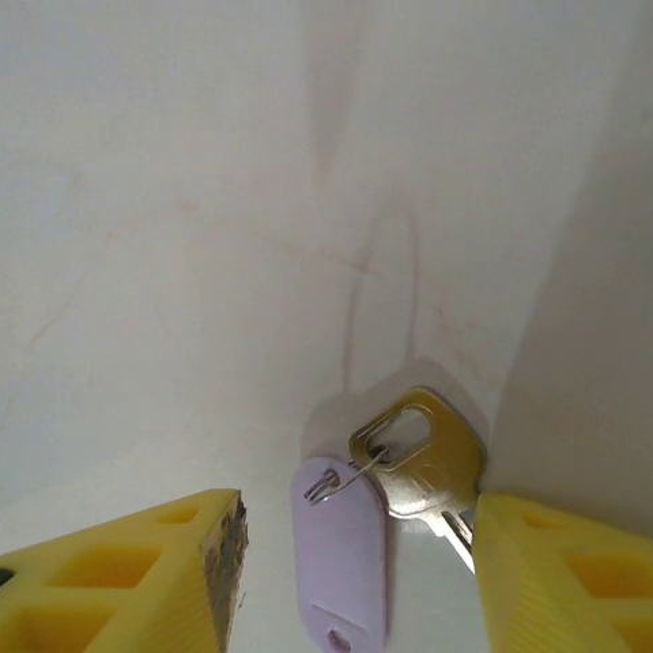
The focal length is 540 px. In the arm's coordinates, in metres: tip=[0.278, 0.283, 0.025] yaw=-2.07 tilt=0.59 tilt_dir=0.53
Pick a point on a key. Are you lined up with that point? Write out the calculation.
Key: at (419, 457)
Where the gripper would land: (390, 490)
Offset right in the image ≈ 0.007 m
Offset up in the image ≈ 0.008 m
Image right, in the arm's axes = (cos(yaw), sin(yaw)) = (cos(-2.07), sin(-2.07)) = (-0.479, -0.878)
Image up, in the arm's axes = (-sin(yaw), cos(yaw)) = (0.878, -0.479)
Move = offset right * image right + offset up * image up = 0.007 * (-0.479, -0.878) + 0.008 * (0.878, -0.479) = (0.004, -0.010) m
Goal = tip + move = (0.278, 0.283) + (0.004, -0.010) = (0.282, 0.273) m
Length of the move = sqrt(0.004^2 + (-0.010)^2) = 0.011 m
Lined up (within 0.02 m)? 0.011 < 0.02, so yes
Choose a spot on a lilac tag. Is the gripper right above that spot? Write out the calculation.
Lilac tag: at (340, 544)
Where the gripper would land: (390, 490)
Offset right in the image ≈ -0.011 m
Offset up in the image ≈ -0.015 m
Image right, in the arm's axes = (cos(yaw), sin(yaw)) = (cos(-2.07), sin(-2.07)) = (-0.479, -0.878)
Image up, in the arm's axes = (-sin(yaw), cos(yaw)) = (0.878, -0.479)
Move = offset right * image right + offset up * image up = -0.011 * (-0.479, -0.878) + (-0.015) * (0.878, -0.479) = (-0.008, 0.017) m
Goal = tip + move = (0.278, 0.283) + (-0.008, 0.017) = (0.270, 0.300) m
Length of the move = sqrt((-0.008)^2 + 0.017^2) = 0.019 m
Lined up (within 0.02 m)? 0.019 < 0.02, so yes
